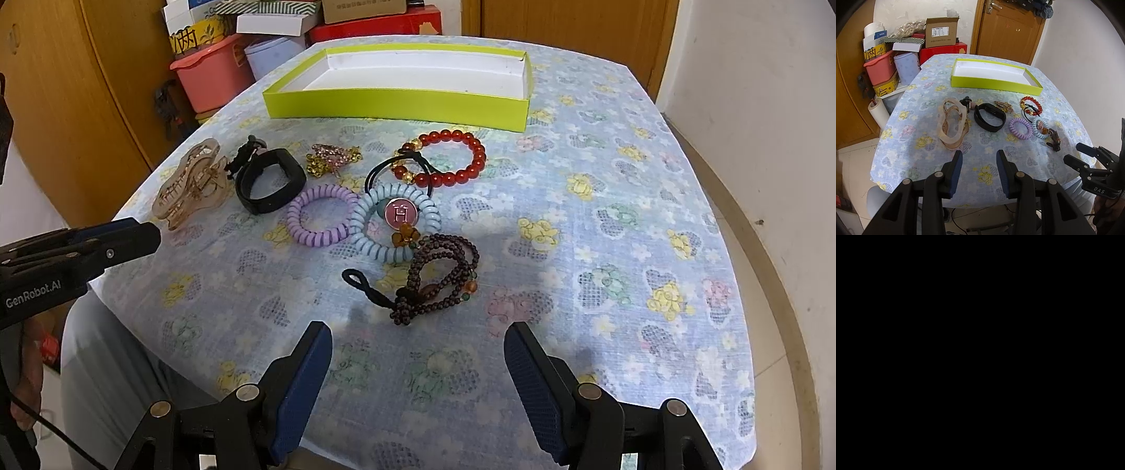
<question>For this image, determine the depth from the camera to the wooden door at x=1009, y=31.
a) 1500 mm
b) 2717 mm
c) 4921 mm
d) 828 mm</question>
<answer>d</answer>
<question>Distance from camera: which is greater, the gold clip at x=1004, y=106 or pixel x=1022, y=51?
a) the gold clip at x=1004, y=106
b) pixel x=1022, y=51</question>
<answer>b</answer>
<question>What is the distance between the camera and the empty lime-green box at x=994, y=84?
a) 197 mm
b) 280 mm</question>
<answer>b</answer>
